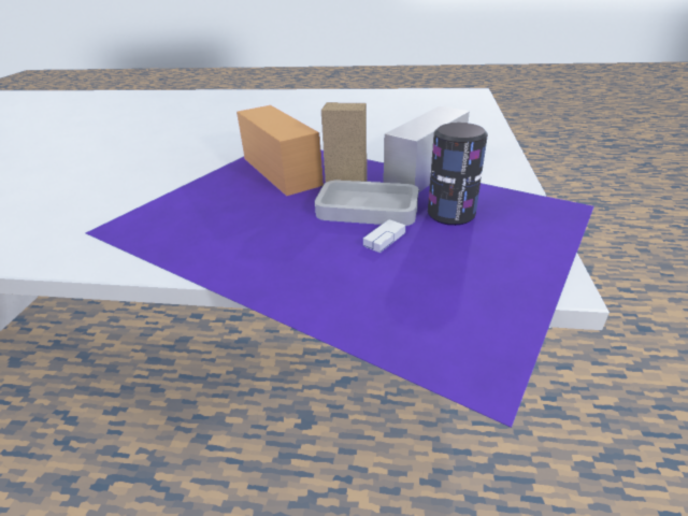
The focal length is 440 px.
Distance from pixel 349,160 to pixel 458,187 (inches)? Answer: 7 inches.
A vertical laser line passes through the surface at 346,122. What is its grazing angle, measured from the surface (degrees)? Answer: 0°.
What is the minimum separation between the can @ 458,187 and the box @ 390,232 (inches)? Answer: 2 inches.
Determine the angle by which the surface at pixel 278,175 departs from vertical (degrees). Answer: 0°.
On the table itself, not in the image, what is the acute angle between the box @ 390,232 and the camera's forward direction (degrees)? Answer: 40°.
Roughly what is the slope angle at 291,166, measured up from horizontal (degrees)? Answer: 90°.
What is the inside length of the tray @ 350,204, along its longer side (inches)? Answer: 5 inches.
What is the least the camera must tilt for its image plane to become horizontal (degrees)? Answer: 55°.
